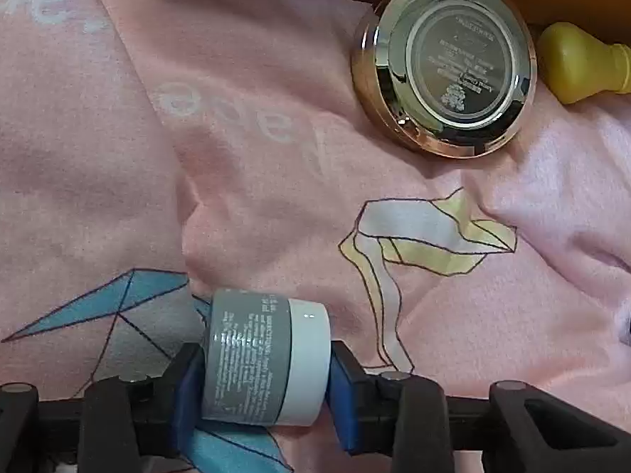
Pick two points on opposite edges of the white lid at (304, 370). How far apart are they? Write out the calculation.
True size ≈ 3.4 cm
Opposite edges: (299, 425), (312, 301)
Size in pixels = √((312 − 299)² + (425 − 301)²) = 125 px
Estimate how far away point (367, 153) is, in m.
0.20
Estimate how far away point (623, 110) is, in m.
0.22
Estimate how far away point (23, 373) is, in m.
0.12
